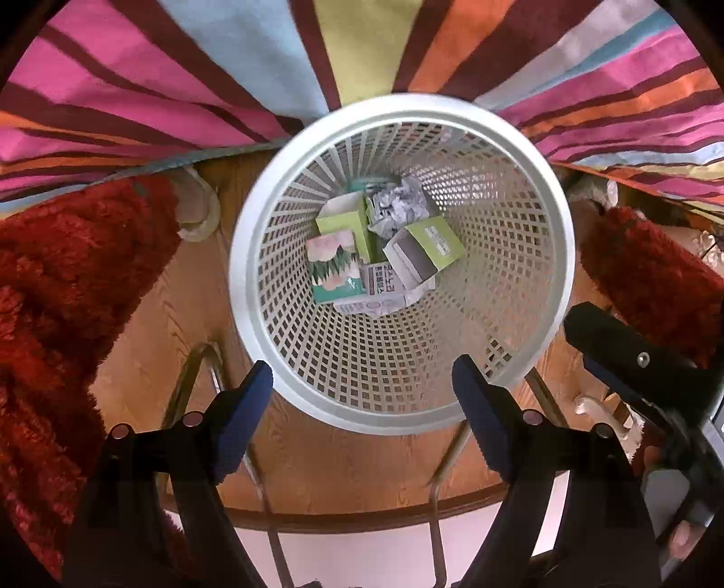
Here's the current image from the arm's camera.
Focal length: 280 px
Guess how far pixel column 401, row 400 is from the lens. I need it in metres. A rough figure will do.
Approx. 0.23 m.
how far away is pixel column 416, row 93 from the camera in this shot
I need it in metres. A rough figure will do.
Approx. 0.12 m.
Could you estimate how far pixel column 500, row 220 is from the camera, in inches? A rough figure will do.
Approx. 9 in.
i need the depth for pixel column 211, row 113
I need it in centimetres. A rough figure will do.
Approx. 11 cm.
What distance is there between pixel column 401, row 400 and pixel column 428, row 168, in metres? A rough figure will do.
Approx. 0.22 m.
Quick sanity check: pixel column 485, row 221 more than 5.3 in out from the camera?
Yep.
